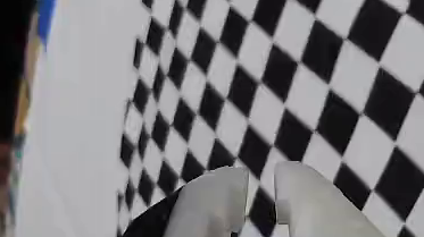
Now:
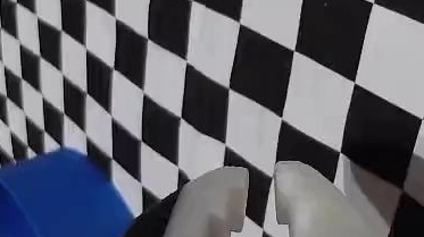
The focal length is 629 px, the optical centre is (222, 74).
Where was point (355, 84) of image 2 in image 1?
out of view
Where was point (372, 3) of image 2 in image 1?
out of view
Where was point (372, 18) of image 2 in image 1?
out of view
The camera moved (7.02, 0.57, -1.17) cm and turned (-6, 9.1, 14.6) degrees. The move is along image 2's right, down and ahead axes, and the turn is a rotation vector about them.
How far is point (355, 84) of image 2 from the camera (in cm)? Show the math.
Match in image 1: out of view, so can't triangulate
Estimated depth ≈ 14.7 cm
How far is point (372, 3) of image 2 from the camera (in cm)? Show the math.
Match in image 1: out of view, so can't triangulate
Estimated depth ≈ 13.8 cm
